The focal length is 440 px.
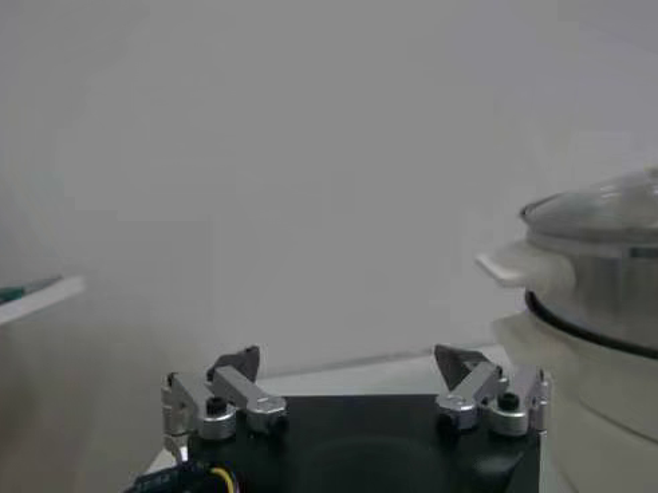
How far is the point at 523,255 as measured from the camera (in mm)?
315

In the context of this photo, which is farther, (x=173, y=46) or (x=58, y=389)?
(x=58, y=389)

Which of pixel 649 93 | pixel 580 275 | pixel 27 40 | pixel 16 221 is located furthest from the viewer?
pixel 16 221

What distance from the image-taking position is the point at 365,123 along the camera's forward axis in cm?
60.9

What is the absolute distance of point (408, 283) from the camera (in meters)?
0.64

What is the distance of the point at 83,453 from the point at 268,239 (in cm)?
49.7

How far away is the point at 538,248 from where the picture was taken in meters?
0.31

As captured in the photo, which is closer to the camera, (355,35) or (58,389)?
(355,35)

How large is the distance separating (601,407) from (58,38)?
77.6 centimetres

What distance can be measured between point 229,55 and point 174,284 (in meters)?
0.34

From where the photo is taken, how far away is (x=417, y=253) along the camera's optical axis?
0.63 m

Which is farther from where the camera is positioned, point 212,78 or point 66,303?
point 66,303

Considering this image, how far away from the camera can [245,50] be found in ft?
1.99

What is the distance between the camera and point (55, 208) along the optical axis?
2.195 feet

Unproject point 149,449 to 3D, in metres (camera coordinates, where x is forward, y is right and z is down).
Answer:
(0.724, -0.299, 0.338)

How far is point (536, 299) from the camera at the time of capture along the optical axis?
341mm

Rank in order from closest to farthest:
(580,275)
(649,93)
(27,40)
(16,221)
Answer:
(580,275), (649,93), (27,40), (16,221)

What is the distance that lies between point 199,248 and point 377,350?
1.011ft

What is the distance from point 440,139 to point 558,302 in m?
0.35

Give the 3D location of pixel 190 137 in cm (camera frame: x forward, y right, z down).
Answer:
(63.3, -19.9, -15.7)

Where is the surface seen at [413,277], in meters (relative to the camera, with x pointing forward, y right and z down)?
(0.639, 0.122, 0.046)

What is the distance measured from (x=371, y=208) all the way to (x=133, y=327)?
0.42 meters

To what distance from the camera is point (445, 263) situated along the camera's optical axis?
0.63 m
